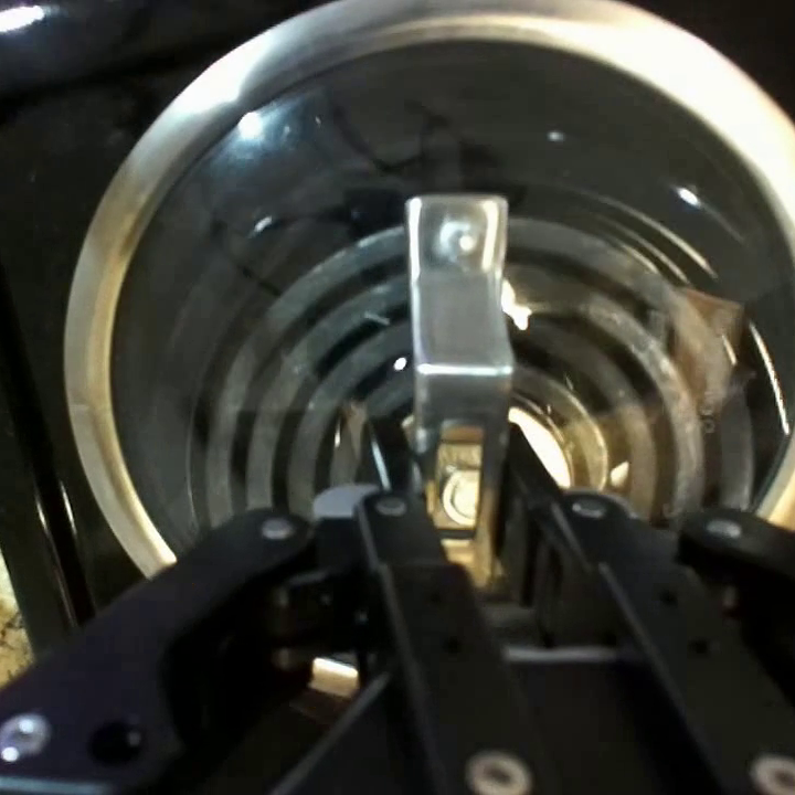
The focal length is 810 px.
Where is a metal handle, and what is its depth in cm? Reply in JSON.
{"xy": [457, 224], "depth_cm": 15.9}
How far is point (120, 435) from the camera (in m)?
0.218
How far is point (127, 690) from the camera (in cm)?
8.8
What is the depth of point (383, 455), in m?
0.152
